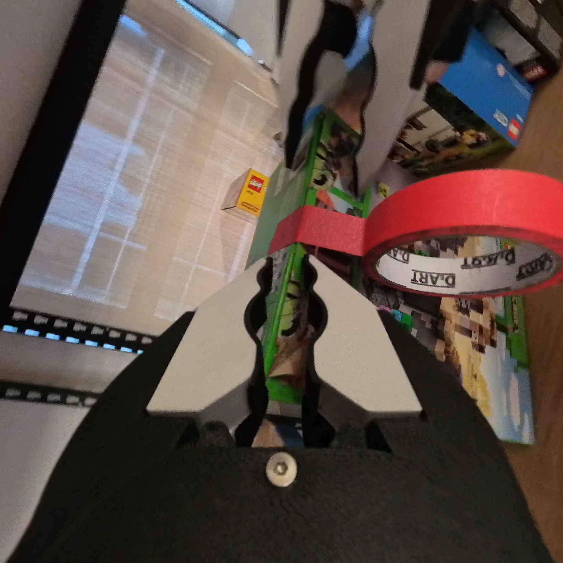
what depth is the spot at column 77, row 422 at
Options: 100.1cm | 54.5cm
54.5cm
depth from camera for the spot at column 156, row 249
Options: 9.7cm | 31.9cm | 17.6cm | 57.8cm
57.8cm
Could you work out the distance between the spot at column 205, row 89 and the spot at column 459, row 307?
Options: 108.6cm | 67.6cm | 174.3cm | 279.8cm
67.6cm
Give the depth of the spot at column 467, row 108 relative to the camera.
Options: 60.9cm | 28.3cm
28.3cm
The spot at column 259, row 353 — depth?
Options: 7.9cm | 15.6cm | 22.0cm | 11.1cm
7.9cm
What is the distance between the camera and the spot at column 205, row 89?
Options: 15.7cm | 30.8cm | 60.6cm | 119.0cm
60.6cm
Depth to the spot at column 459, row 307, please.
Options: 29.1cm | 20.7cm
20.7cm
